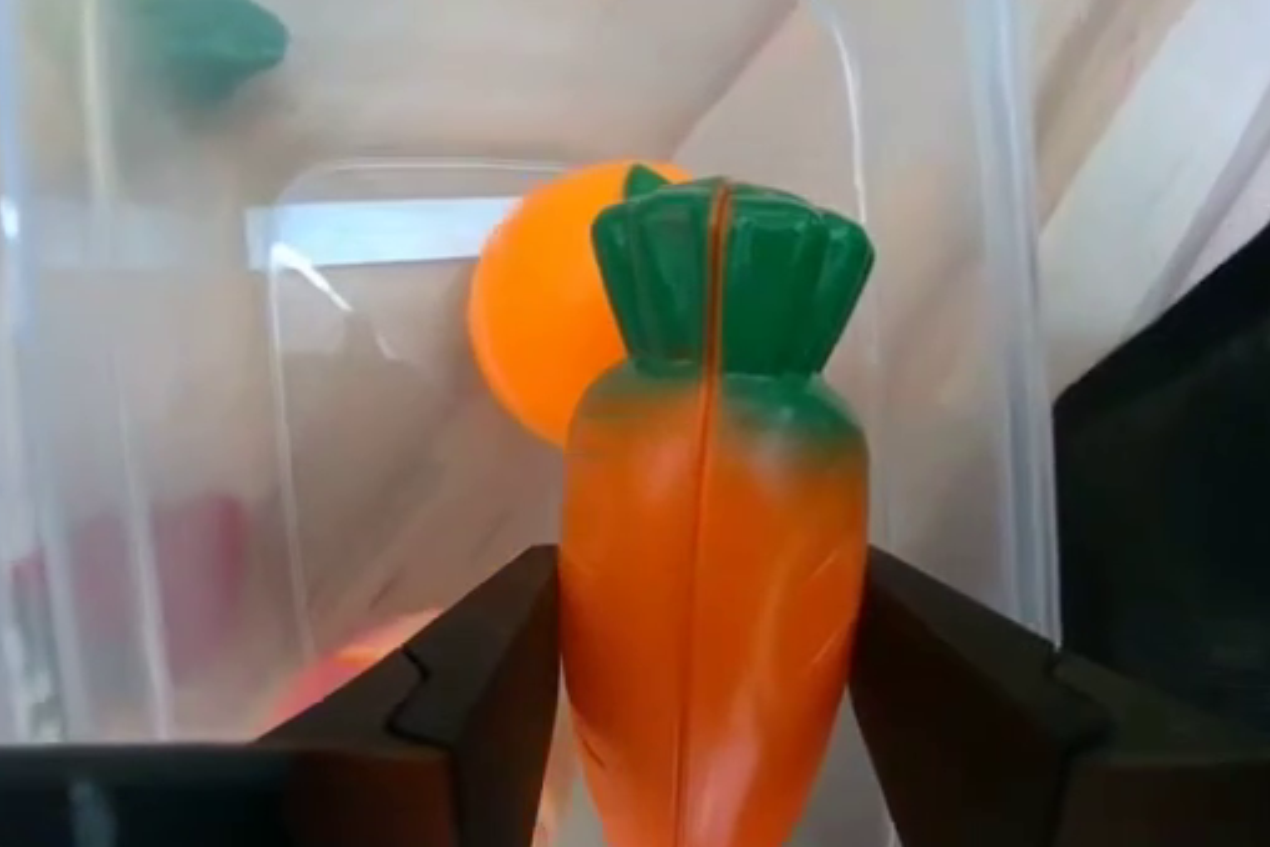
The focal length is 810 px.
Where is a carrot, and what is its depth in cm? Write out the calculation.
Location: (718, 457)
Endpoints: (564, 527), (865, 535)
Apparent span = sqrt((865 - 564)^2 + (535 - 527)^2) = 301 px
Real span ≈ 3.4 cm
Depth = focal length * real span / apparent span = 810 * 3.4 / 301 = 9.1 cm
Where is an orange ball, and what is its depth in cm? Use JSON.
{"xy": [546, 335], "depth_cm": 13.7}
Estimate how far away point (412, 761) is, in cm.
5.1
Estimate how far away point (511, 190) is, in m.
0.18
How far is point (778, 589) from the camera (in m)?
0.09
